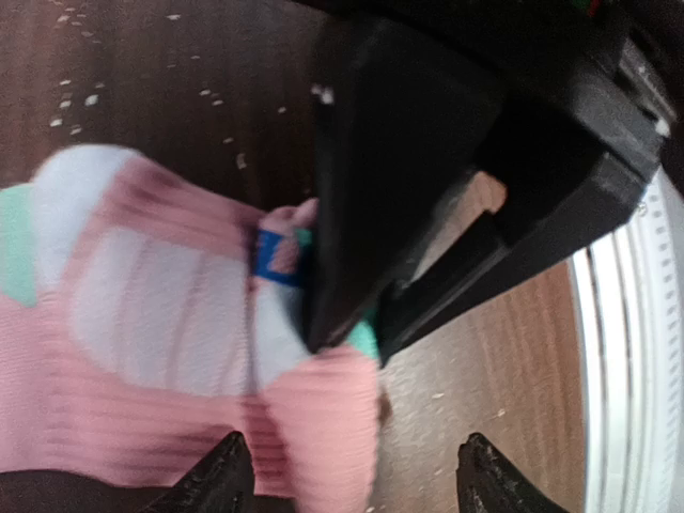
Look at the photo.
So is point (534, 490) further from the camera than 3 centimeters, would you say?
yep
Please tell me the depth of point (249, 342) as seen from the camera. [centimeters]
9.5
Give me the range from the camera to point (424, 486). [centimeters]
11.8
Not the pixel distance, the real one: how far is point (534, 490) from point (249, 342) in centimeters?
8.1
